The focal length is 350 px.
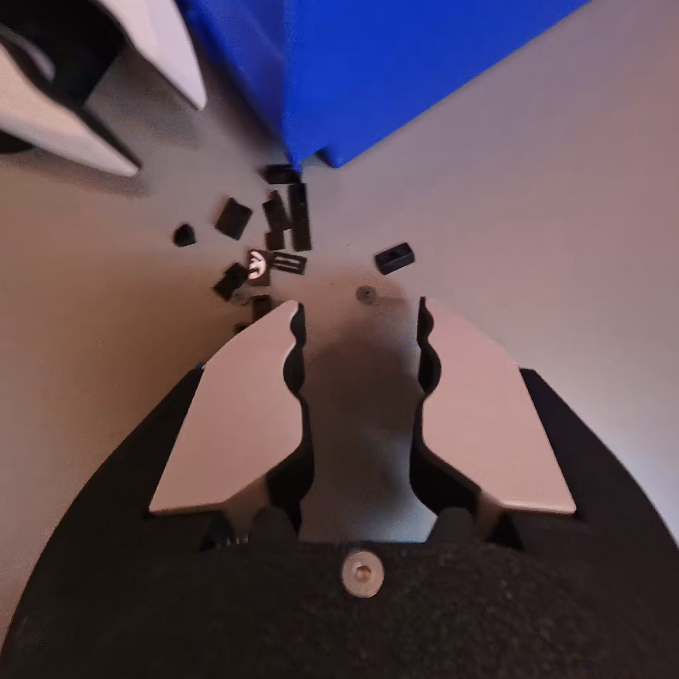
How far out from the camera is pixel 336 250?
0.534ft

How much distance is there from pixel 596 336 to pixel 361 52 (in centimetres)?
14.2

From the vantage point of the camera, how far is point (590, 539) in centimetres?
5.6

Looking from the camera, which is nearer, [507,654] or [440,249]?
[507,654]

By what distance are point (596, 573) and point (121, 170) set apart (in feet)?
0.583

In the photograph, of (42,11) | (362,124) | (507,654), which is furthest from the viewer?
(42,11)

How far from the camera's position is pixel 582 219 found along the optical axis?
150 millimetres

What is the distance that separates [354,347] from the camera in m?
0.158

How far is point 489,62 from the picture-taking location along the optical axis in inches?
6.03

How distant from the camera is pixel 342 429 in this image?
6.14 inches

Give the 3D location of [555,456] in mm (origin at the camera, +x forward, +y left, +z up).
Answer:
(68, -43, -23)

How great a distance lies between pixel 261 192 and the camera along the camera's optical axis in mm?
170

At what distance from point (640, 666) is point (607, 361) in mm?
134

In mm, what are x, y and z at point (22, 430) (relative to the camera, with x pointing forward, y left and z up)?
(174, 143, -40)

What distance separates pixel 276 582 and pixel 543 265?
0.157 m

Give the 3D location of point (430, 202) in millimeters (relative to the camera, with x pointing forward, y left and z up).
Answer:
(159, -43, 65)

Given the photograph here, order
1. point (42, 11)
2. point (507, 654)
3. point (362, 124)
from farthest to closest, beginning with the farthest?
1. point (42, 11)
2. point (362, 124)
3. point (507, 654)

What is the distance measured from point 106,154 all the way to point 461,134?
14.8cm

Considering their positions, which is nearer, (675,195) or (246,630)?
(246,630)

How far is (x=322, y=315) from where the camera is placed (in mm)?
161

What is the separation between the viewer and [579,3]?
5.95 inches

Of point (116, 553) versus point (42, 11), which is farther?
point (42, 11)

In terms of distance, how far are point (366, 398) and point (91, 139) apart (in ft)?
0.453
